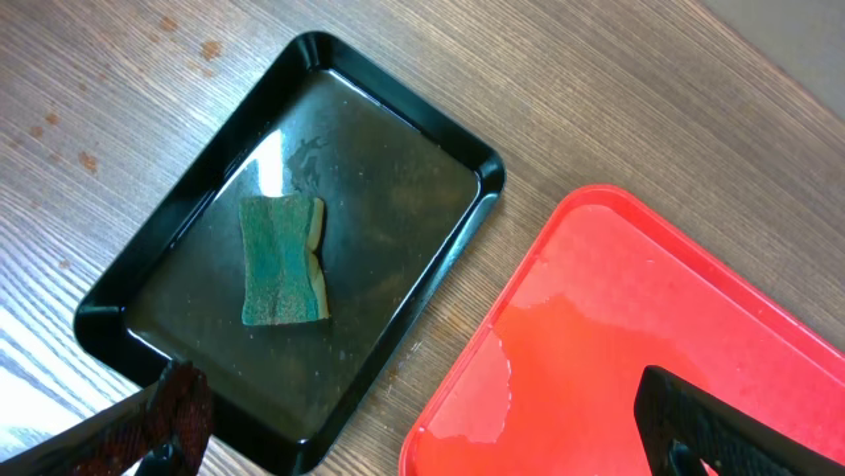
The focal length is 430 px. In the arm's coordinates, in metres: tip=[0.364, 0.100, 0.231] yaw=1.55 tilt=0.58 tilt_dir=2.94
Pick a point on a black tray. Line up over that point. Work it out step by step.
Black tray: at (405, 177)
Spot straight below the gripper: (383, 317)
Error right in the picture: about 0.015 m
Error up in the picture: about 0.110 m
Picture right, in the arm's axes = (cos(yaw), sin(yaw)) = (cos(1.55), sin(1.55)) = (0.021, 1.000)
Picture up, in the arm's axes = (-sin(yaw), cos(yaw)) = (-1.000, 0.021)
Move = error right * picture right + error up * picture up = 0.015 * (0.021, 1.000) + 0.110 * (-1.000, 0.021) = (-0.110, 0.017) m
New position = tip + move = (0.364, 0.100) + (-0.110, 0.017) = (0.254, 0.117) m
Distance to move = sqrt((-0.110)^2 + 0.017^2) = 0.111 m
Lined up before moving (within 0.02 m)? 0.111 >= 0.02, so no
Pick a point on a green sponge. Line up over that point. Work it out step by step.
Green sponge: at (280, 220)
Spot straight below the gripper: (383, 317)
Error right in the picture: about -0.075 m
Error up in the picture: about 0.069 m
Picture right, in the arm's axes = (cos(yaw), sin(yaw)) = (cos(1.55), sin(1.55)) = (0.021, 1.000)
Picture up, in the arm's axes = (-sin(yaw), cos(yaw)) = (-1.000, 0.021)
Move = error right * picture right + error up * picture up = -0.075 * (0.021, 1.000) + 0.069 * (-1.000, 0.021) = (-0.071, -0.074) m
New position = tip + move = (0.364, 0.100) + (-0.071, -0.074) = (0.293, 0.026) m
Distance to move = sqrt((-0.071)^2 + (-0.074)^2) = 0.103 m
Lined up before moving (within 0.02 m)? 0.103 >= 0.02, so no
